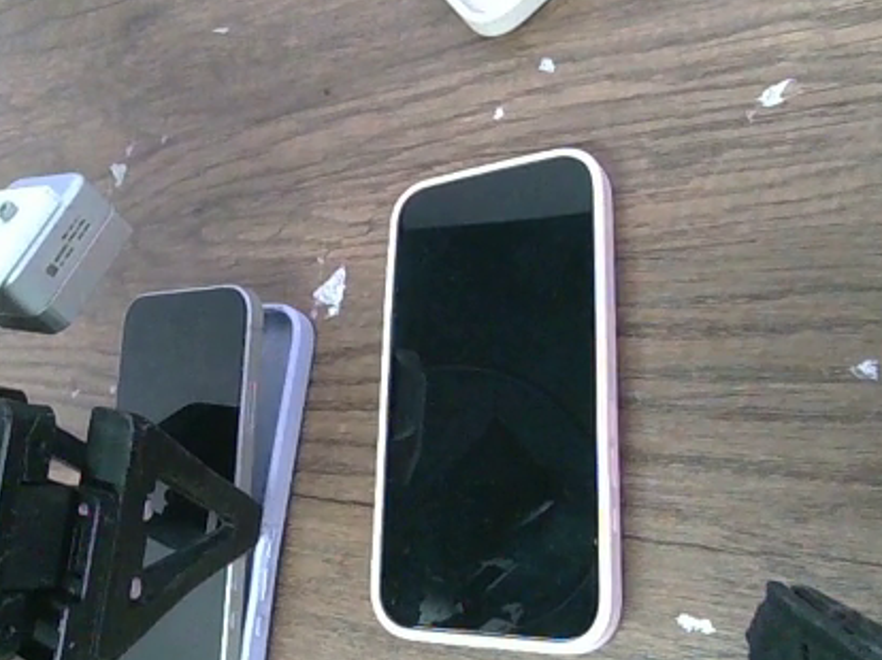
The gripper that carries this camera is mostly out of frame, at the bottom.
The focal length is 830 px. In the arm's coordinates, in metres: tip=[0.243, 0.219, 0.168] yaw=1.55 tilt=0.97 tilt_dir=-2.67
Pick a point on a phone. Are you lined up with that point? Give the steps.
Phone: at (495, 552)
Going straight down, the gripper lands at: (703, 654)
Error right in the image ≈ -0.051 m
Error up in the image ≈ 0.028 m
Image right, in the arm's axes = (cos(yaw), sin(yaw)) = (cos(1.55), sin(1.55)) = (0.021, 1.000)
Image up, in the arm's axes = (-sin(yaw), cos(yaw)) = (-1.000, 0.021)
Move = error right × image right + error up × image up = -0.051 × (0.021, 1.000) + 0.028 × (-1.000, 0.021) = (-0.029, -0.050) m
New position = tip + move = (0.243, 0.219) + (-0.029, -0.050) = (0.214, 0.169) m
Length of the move = √((-0.029)² + (-0.050)²) = 0.058 m
Lined up (within 0.02 m)? 0.058 ≥ 0.02, so no
